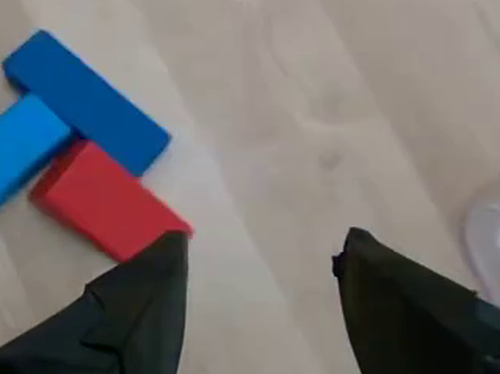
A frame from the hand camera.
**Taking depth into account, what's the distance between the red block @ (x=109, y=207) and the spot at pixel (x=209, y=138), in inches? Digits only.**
2.4

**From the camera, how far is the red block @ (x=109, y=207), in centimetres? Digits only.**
19.3

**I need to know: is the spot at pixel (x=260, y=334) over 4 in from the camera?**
yes

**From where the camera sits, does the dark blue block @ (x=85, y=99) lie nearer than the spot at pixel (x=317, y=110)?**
yes

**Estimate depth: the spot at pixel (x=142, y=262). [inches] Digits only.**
3.4

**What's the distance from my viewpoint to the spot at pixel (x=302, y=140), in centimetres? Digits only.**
24.7

